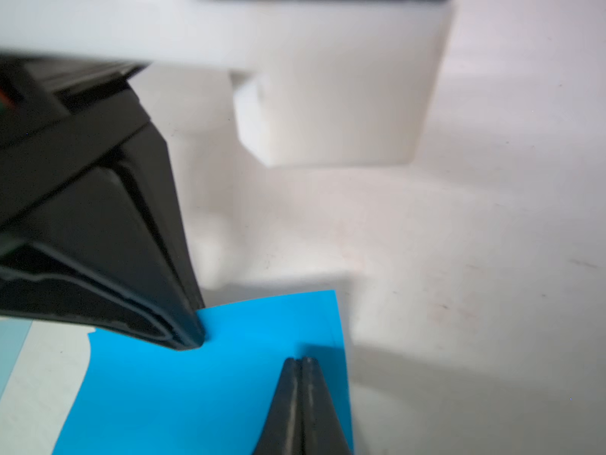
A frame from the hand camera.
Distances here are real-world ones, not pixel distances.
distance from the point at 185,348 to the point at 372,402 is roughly 0.078 m
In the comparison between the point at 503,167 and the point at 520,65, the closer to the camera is the point at 503,167.
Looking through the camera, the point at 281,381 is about 0.081 m away.
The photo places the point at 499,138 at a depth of 0.131 m.
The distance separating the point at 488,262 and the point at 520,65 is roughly 0.121 m.
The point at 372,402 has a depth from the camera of 0.095 m.
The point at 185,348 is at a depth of 0.108 m.
